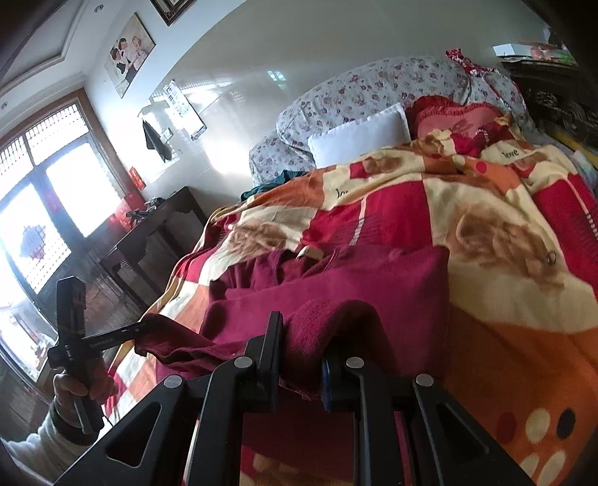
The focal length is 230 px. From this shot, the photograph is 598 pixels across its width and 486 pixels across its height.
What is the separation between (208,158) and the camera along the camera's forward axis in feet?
5.05

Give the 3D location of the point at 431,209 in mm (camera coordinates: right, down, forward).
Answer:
(221, -78, 319)

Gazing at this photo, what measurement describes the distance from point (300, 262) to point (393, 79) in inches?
31.40

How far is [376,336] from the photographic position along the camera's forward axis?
10.7 centimetres

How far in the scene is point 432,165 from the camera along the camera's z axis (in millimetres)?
381

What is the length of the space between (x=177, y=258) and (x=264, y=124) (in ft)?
6.26

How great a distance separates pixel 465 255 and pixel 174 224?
2.42 metres

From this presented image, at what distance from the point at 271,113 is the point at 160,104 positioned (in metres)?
1.03

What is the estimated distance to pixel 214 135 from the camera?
138.1 cm

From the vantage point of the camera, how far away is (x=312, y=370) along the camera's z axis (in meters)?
0.09

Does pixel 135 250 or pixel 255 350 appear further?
pixel 135 250

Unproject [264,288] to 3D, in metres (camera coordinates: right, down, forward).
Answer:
(-0.049, 0.048, 0.358)

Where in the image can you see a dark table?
(149, 239)

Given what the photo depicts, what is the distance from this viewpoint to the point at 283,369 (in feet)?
0.29

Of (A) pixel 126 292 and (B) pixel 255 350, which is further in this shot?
(A) pixel 126 292

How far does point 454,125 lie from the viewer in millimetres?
513

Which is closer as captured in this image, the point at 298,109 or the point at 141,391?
the point at 141,391

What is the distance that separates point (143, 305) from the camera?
79.48 inches
